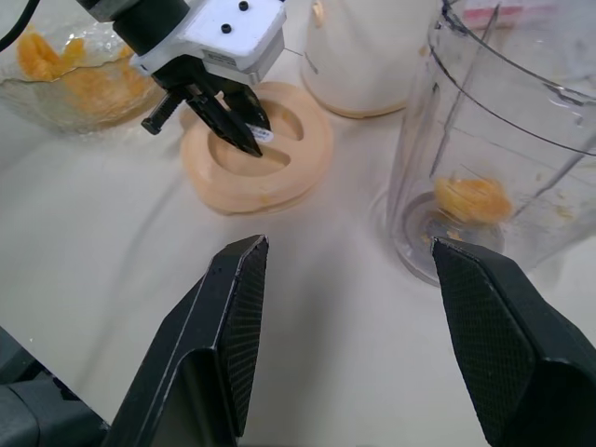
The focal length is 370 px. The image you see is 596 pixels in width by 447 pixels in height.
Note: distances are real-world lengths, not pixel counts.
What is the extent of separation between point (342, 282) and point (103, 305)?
0.17m

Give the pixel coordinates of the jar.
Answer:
[493,149]

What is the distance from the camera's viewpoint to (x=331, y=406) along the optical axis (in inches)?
8.94

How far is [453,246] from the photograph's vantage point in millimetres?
89

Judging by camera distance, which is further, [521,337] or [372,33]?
[372,33]

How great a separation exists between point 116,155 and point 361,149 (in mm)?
223

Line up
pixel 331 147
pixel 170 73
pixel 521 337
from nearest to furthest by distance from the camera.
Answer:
1. pixel 521 337
2. pixel 170 73
3. pixel 331 147

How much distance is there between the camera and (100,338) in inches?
9.62

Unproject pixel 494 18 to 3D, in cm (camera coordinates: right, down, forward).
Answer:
(11.3, -11.7, 20.4)

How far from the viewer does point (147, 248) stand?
0.917 feet

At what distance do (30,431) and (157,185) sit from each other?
26.7 centimetres

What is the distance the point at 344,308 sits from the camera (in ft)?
0.85

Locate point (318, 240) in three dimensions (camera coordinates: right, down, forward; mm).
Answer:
(18, 13, 288)

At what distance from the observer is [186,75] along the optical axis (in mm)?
238

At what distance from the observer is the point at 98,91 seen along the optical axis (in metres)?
0.32

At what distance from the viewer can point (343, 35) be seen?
12.49 inches

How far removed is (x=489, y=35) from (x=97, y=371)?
0.32 meters

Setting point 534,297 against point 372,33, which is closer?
point 534,297
